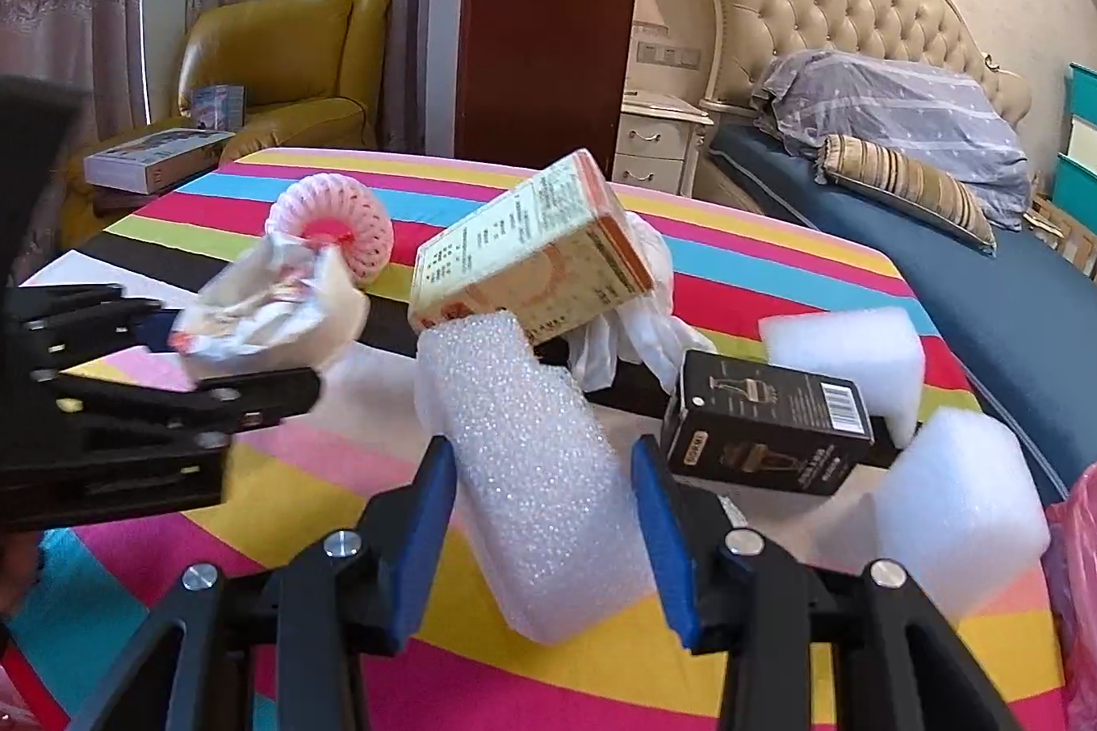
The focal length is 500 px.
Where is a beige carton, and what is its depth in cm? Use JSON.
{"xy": [548, 253], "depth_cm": 19.9}
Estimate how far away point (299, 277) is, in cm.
17.4
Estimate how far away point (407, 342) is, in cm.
26.0
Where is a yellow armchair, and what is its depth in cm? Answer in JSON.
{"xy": [306, 56], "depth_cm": 131.1}
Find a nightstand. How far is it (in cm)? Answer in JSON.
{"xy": [660, 130], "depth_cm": 156.1}
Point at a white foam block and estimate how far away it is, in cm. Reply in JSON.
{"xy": [544, 497], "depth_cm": 11.8}
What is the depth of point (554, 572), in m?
0.11
